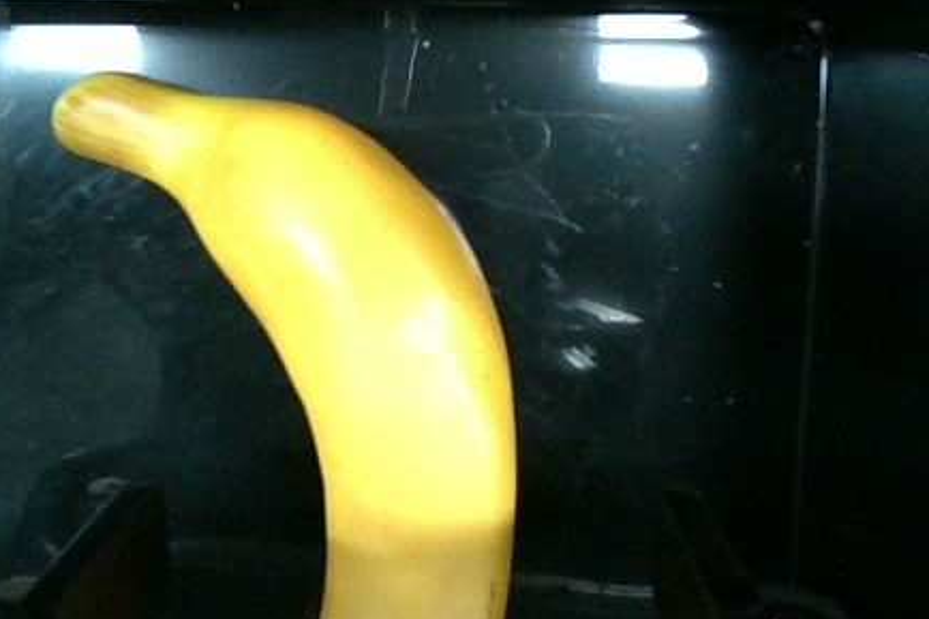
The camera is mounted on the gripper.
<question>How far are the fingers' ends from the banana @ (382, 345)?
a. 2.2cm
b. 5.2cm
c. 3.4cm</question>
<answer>b. 5.2cm</answer>
